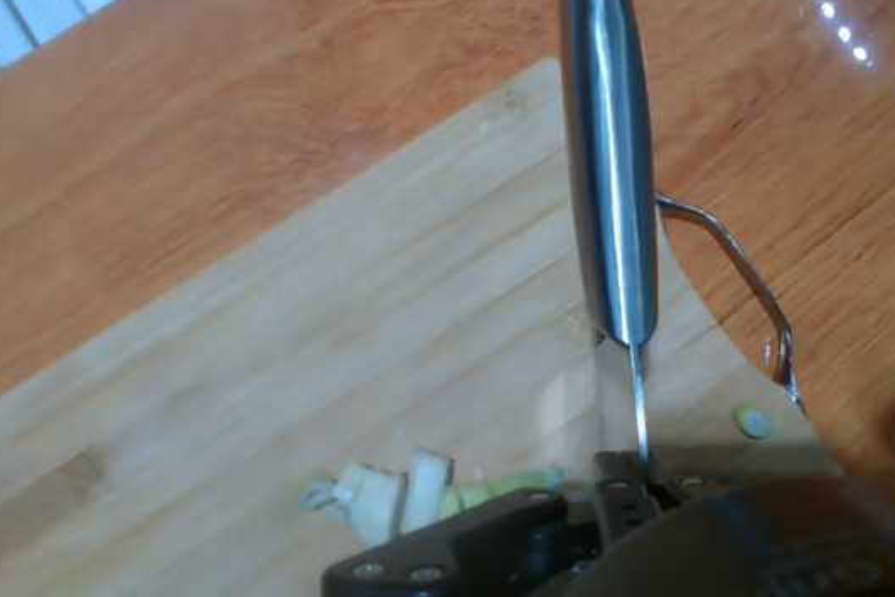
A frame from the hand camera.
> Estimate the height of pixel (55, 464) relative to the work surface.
1.5 centimeters
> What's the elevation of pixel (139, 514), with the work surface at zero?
1.5 centimeters
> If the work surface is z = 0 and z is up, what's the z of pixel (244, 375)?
1.5 centimeters
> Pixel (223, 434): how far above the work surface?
1.5 centimeters
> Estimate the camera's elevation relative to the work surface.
32.0 centimeters
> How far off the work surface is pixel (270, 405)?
1.5 centimeters
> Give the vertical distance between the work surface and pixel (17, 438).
1.5 centimeters
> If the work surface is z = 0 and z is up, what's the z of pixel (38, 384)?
1.6 centimeters
